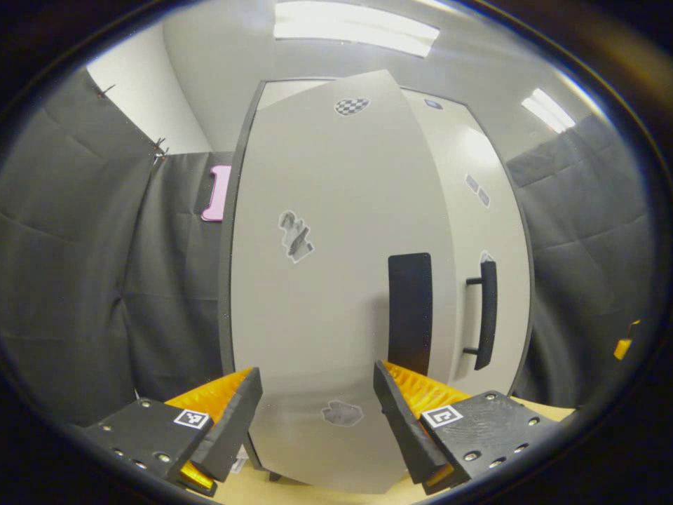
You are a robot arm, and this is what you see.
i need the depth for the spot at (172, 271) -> It's roughly 70.8 centimeters from the lens.
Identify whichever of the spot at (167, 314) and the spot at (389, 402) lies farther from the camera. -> My answer is the spot at (167, 314).
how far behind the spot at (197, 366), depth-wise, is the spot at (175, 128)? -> Looks like 80.7 centimeters.
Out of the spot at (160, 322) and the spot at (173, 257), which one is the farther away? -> The spot at (173, 257), it's more distant.
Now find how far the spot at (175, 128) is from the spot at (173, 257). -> roughly 181.6 centimeters
